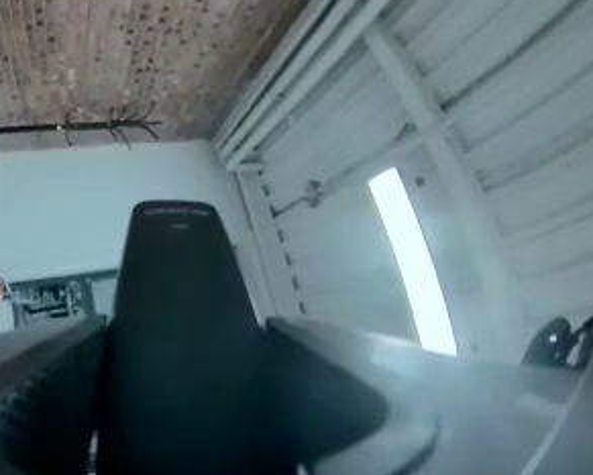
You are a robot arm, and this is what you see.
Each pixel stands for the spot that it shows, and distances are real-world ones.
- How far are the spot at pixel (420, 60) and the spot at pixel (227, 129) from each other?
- 173.0 centimeters
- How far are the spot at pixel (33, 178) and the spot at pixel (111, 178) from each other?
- 69.5 centimeters
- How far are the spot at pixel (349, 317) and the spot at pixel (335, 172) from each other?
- 110.2 centimeters
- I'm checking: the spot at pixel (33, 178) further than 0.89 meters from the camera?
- yes
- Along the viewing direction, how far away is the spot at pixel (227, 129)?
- 269.4 centimeters
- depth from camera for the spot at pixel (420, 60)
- 164.8 centimeters
